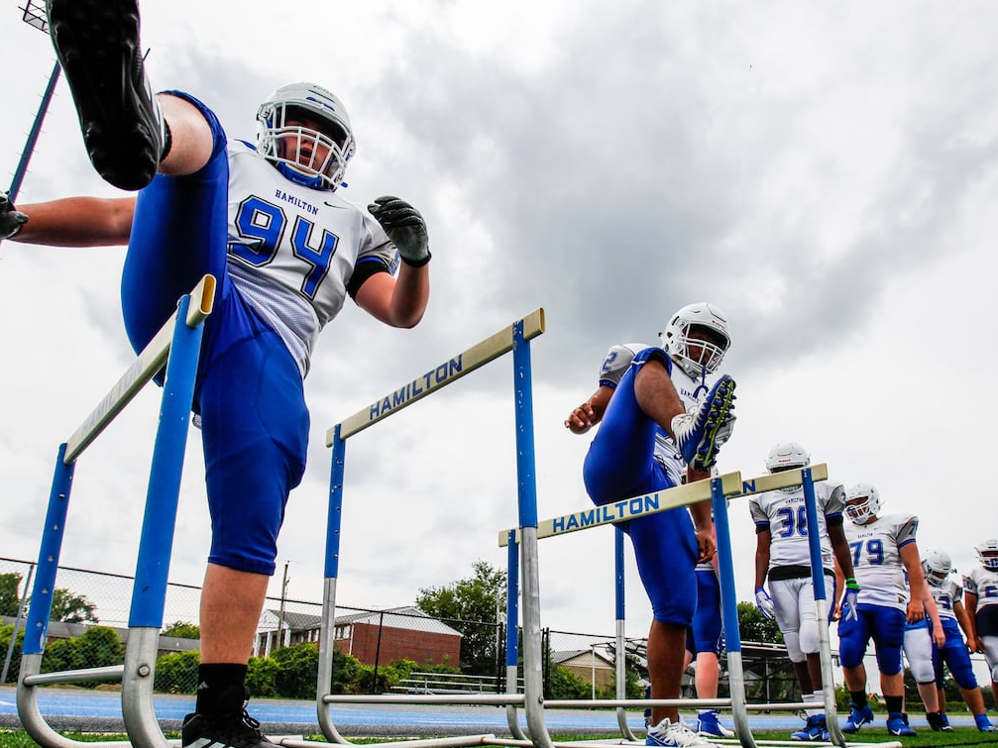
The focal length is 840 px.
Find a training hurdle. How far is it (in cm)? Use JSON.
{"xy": [156, 592], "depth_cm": 158.4}
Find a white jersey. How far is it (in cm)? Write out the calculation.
Pixel: (295, 248)
Endpoints: (239, 141), (331, 319)
Span in pixels = sqrt((331 - 239)^2 + (319 - 141)^2) = 200 px
True span ≈ 54.2 cm
Distance from the camera = focal length * true span / span in pixels = 840 * 54.2 / 200 = 227.6 cm
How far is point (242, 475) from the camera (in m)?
1.988
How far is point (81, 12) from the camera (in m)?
1.408
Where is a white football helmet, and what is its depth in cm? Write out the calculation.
Pixel: (305, 134)
Endpoints: (275, 92), (341, 184)
Span in pixels = sqrt((341 - 275)^2 + (184 - 92)^2) = 113 px
True span ≈ 32.1 cm
Distance from the camera = focal length * true span / span in pixels = 840 * 32.1 / 113 = 238.6 cm
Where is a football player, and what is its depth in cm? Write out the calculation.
Pixel: (653, 458)
Endpoints: (662, 745), (668, 321)
Span in pixels = sqrt((668 - 662)^2 + (745 - 321)^2) = 424 px
True span ≈ 167.2 cm
Distance from the camera = focal length * true span / span in pixels = 840 * 167.2 / 424 = 331.2 cm
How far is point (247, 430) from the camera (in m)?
2.006
